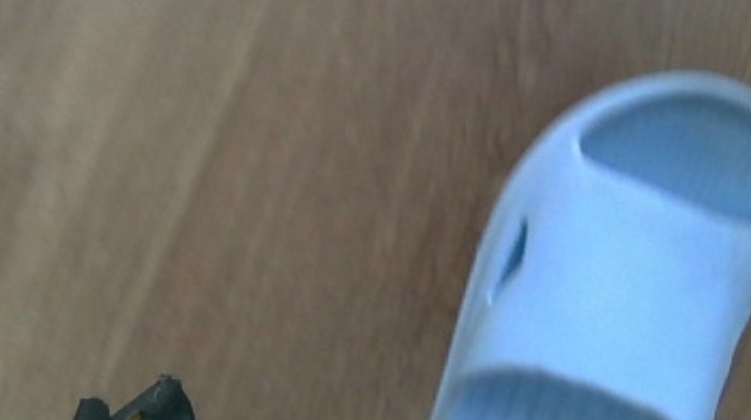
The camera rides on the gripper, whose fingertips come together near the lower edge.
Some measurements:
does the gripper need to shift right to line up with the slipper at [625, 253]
yes
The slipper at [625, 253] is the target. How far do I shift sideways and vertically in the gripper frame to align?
4.9 centimetres right, 8.5 centimetres down.
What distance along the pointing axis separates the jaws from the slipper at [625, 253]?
17.2 centimetres forward.
